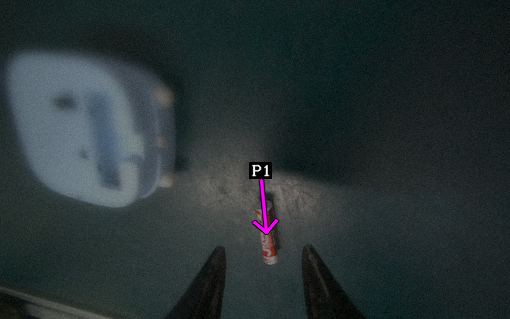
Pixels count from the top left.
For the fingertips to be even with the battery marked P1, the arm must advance 0.039 meters.
